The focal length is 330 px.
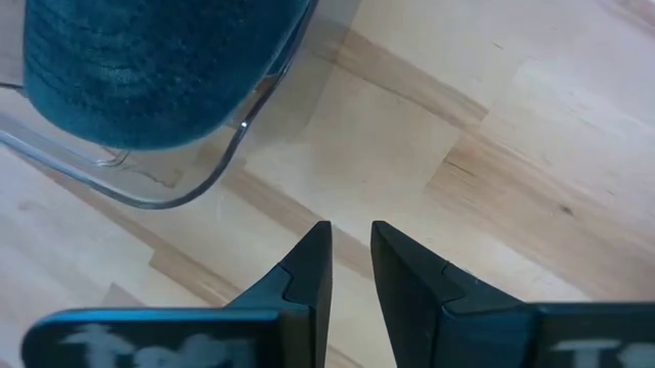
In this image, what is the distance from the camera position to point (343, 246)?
8.24 inches

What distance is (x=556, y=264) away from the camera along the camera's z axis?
0.184m

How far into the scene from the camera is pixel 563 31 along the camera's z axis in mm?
165

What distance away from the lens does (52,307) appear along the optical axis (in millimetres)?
268

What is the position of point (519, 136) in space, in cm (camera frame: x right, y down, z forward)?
(10.3, -2.6, 17.7)

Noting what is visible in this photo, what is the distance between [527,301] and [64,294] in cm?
33.6

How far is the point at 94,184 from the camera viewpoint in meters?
0.240

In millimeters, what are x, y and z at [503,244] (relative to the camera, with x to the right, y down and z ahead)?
(100, 34, 188)

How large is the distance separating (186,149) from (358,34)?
132 millimetres

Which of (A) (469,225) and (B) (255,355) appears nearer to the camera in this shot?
(B) (255,355)

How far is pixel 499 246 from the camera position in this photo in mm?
189

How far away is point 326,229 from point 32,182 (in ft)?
0.903

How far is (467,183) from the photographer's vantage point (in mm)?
187

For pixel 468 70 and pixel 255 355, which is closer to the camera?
pixel 255 355

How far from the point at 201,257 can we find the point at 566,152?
0.764ft

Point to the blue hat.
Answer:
(133, 72)

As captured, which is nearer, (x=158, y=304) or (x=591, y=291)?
(x=591, y=291)

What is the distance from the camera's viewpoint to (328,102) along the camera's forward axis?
19.6 centimetres
